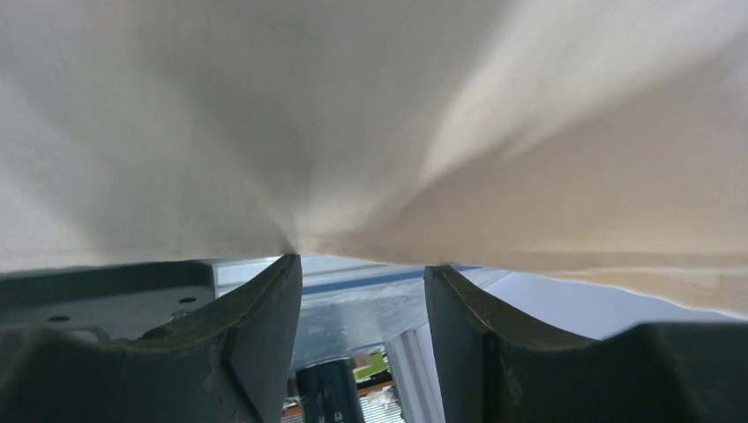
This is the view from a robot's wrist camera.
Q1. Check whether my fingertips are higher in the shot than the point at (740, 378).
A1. Yes.

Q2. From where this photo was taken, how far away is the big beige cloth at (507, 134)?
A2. 12.3 cm.

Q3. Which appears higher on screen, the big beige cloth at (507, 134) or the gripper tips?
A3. The big beige cloth at (507, 134).

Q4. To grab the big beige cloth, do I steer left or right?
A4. Right.

